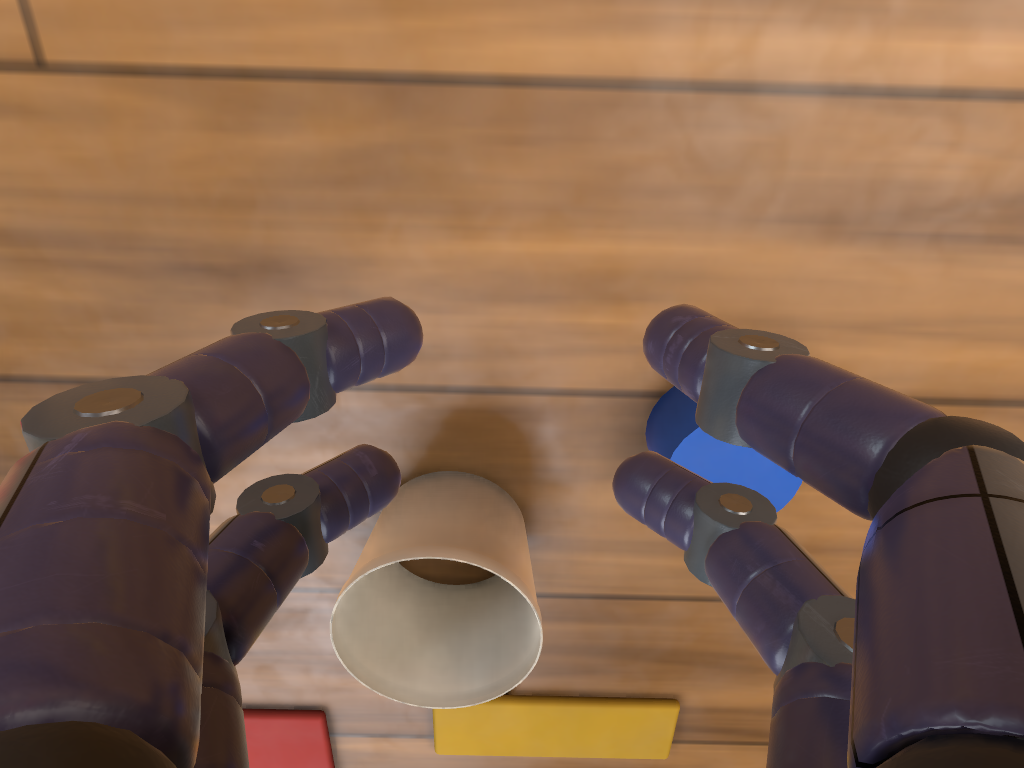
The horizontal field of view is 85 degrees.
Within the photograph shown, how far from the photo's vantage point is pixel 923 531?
6.3cm

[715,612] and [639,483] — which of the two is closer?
[639,483]

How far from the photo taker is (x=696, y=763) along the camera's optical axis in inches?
16.41

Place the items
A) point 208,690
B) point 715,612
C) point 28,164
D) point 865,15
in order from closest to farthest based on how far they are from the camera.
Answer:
point 208,690, point 865,15, point 28,164, point 715,612

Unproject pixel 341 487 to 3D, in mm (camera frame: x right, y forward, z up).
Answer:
(-44, 145, -27)

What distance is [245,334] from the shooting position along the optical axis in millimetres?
111

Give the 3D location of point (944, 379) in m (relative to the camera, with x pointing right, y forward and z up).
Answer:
(0.219, 0.283, 0.002)

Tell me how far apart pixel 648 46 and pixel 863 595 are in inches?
8.81

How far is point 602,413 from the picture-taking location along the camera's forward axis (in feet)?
0.957

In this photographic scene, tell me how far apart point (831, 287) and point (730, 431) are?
0.190m

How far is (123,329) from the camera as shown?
0.273m

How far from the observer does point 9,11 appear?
0.218m

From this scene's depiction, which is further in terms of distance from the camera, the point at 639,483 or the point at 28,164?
the point at 28,164

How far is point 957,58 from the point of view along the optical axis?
8.78 inches

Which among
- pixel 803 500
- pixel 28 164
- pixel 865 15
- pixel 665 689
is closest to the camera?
pixel 865 15

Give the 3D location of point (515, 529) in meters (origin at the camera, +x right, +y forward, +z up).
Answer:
(0.002, 0.288, -0.075)

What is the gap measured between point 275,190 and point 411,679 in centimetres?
24.6

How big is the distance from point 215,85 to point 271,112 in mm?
23

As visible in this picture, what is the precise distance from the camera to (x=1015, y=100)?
0.752 ft

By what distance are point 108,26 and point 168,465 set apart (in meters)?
0.239

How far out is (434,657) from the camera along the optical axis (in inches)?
11.83

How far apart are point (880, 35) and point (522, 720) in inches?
16.80

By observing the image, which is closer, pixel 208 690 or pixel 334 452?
pixel 208 690
